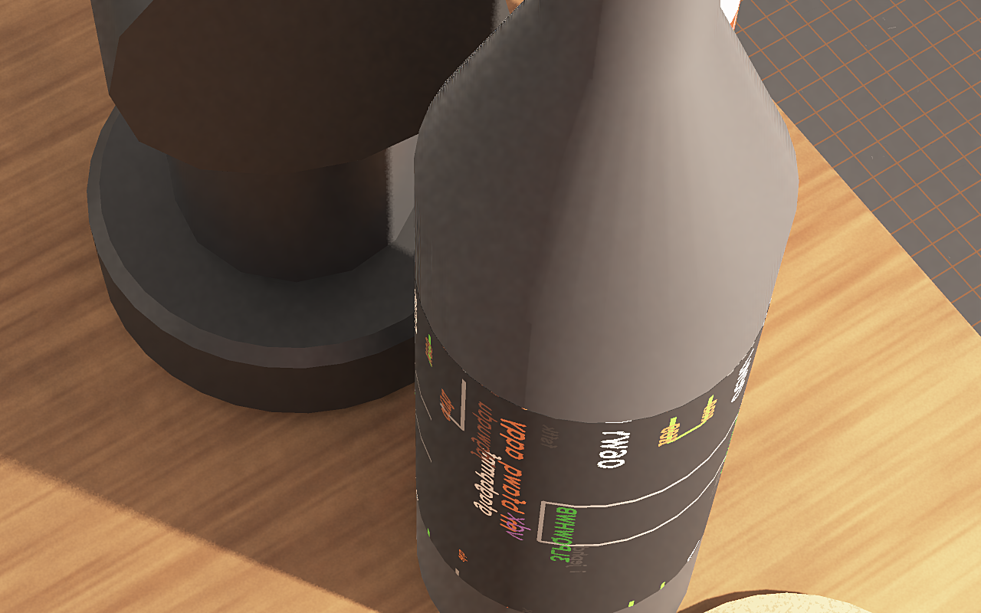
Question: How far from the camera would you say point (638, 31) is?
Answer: 36.0 cm

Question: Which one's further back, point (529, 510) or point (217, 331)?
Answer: Point (217, 331)

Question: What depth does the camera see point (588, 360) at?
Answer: 41.5 cm

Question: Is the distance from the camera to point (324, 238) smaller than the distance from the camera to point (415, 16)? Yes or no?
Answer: No

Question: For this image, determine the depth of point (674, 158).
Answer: 38.4 cm

